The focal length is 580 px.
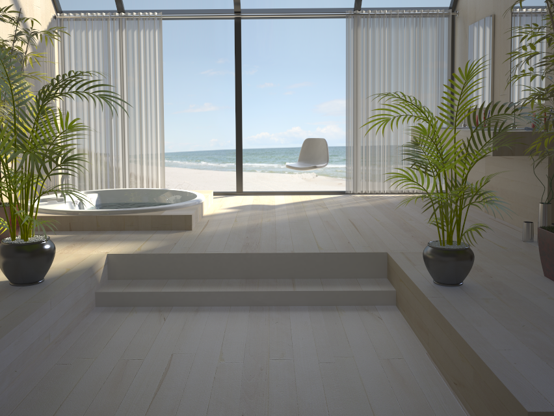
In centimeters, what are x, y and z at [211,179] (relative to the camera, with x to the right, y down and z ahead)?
(-192, -84, 1689)

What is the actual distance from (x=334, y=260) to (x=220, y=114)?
13.4m

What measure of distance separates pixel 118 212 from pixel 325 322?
2123mm

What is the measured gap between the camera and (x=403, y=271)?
132 inches

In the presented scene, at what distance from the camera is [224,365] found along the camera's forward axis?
2724 mm

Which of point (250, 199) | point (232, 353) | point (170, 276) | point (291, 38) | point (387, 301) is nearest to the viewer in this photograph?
point (232, 353)

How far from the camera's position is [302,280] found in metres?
3.78

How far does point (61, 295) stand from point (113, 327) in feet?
1.23

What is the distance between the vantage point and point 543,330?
2412 millimetres

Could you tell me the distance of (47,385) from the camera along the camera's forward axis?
253 centimetres

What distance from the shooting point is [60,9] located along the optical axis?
21.0ft

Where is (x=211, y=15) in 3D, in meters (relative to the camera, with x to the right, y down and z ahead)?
(-0.74, -2.16, 6.32)

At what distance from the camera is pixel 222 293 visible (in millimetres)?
3556

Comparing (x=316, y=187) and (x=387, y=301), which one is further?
(x=316, y=187)

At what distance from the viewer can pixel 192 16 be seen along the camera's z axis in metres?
6.32

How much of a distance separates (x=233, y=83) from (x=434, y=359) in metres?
14.6

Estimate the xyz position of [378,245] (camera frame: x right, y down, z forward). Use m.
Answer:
(0.70, 0.26, 4.01)

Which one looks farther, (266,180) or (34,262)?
(266,180)

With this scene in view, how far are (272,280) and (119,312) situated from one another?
0.97 meters

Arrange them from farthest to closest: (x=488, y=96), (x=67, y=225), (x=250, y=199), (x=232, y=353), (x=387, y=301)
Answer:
(x=250, y=199)
(x=488, y=96)
(x=67, y=225)
(x=387, y=301)
(x=232, y=353)

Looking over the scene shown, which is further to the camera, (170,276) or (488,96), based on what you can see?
(488,96)

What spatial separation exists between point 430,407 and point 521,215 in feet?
8.96

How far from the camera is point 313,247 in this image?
157 inches
